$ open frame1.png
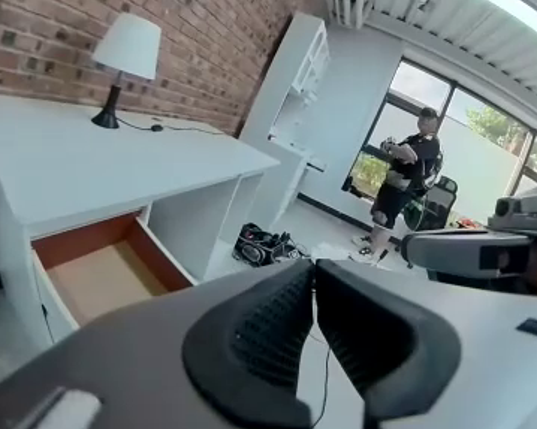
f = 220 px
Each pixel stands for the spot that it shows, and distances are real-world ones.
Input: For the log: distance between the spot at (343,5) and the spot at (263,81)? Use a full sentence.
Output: The straight-line distance between the spot at (343,5) and the spot at (263,81) is 1.67 metres.
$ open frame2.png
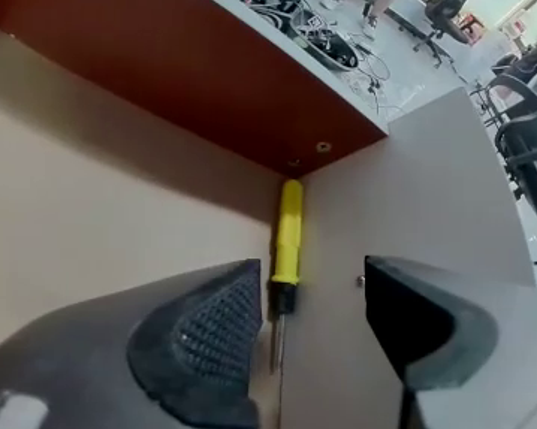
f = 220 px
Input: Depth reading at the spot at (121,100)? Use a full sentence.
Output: The spot at (121,100) is at a depth of 0.13 metres.
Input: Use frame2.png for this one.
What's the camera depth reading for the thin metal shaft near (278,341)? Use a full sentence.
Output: By my estimate, the thin metal shaft near (278,341) is 0.16 metres from the camera.
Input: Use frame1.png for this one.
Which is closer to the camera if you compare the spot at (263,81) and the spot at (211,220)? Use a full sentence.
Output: Of the spot at (263,81) and the spot at (211,220), the one in front from the camera's view is the spot at (211,220).
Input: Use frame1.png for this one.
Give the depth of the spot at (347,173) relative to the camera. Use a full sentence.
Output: The photo places the spot at (347,173) at a depth of 2.95 metres.
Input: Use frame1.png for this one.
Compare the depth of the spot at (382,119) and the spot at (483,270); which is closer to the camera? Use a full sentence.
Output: Between the spot at (382,119) and the spot at (483,270), the one that comes first in depth is the spot at (483,270).
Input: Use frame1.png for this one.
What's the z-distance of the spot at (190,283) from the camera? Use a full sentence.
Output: The depth of the spot at (190,283) is 0.59 metres.
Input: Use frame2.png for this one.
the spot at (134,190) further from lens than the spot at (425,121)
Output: Yes
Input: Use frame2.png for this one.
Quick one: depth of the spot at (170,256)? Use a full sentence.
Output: The distance from the camera to the spot at (170,256) is 0.14 metres.
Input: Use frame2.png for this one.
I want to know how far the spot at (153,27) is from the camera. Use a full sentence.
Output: The camera sees the spot at (153,27) at a depth of 0.08 metres.
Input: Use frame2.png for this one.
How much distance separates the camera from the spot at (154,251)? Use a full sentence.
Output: From the lens, the spot at (154,251) is about 0.13 metres away.
